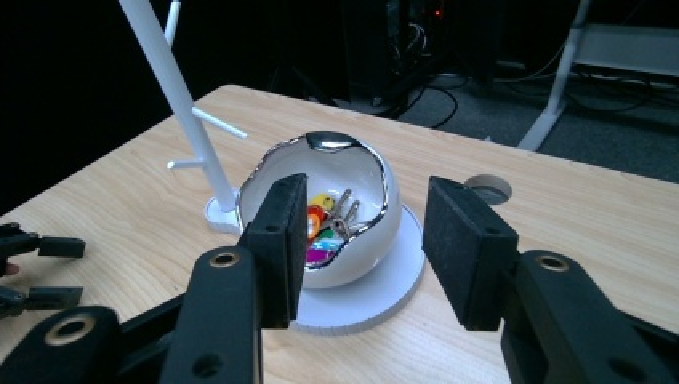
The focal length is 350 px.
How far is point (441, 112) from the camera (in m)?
1.716
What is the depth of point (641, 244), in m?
0.300
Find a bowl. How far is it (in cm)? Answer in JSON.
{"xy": [353, 188], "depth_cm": 34.6}
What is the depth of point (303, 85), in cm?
162.1
